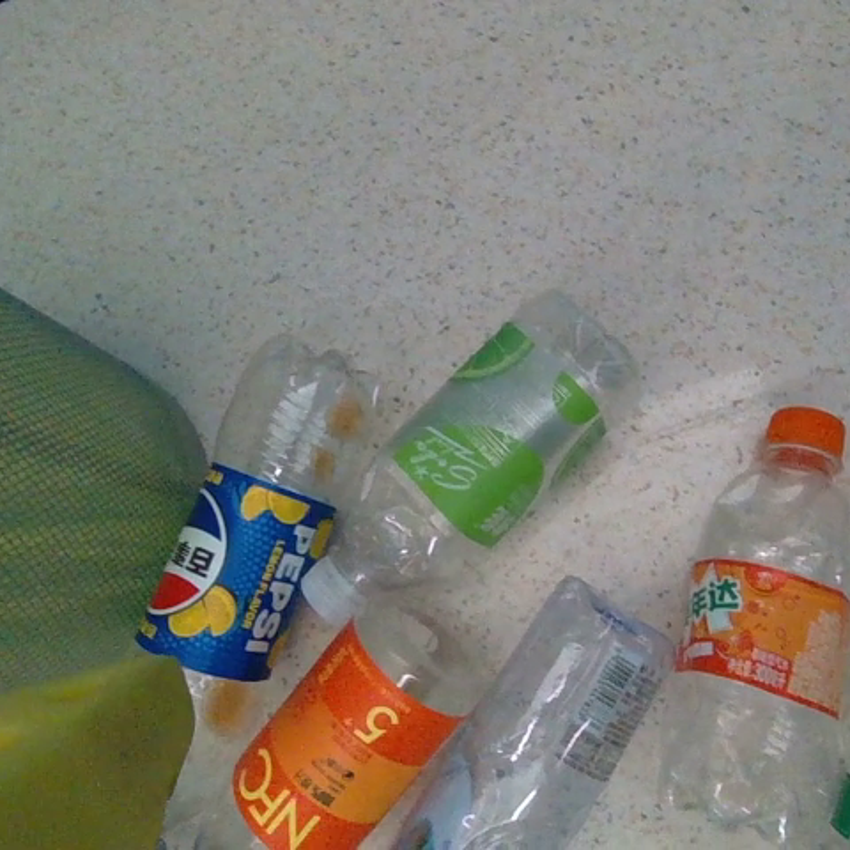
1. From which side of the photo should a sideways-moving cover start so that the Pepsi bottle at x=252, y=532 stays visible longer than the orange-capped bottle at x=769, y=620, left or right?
right
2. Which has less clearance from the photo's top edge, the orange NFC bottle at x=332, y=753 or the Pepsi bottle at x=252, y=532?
the Pepsi bottle
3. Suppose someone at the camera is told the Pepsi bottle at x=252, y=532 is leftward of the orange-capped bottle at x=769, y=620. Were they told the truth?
yes
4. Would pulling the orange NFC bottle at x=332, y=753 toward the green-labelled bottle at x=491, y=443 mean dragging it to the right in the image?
yes
